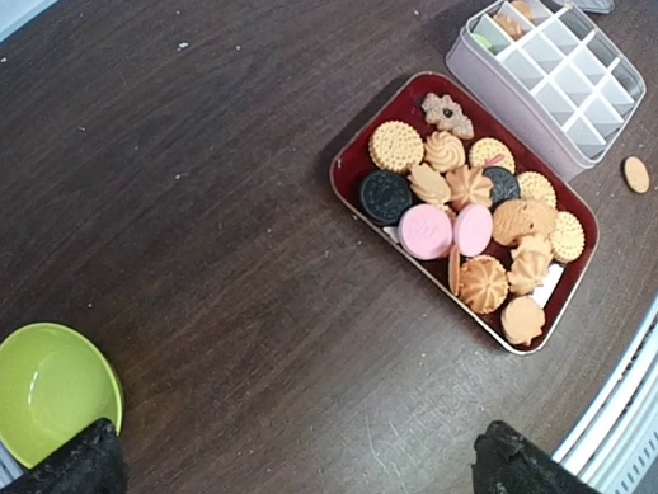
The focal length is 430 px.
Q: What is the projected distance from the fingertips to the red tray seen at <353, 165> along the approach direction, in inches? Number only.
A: 11.2
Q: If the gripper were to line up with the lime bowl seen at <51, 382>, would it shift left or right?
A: left
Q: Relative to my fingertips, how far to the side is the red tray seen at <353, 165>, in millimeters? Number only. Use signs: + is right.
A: 45
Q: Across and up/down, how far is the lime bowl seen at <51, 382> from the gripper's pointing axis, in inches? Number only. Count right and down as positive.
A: (-7.7, 5.6)
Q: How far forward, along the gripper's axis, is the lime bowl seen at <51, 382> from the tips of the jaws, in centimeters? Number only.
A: 14.6
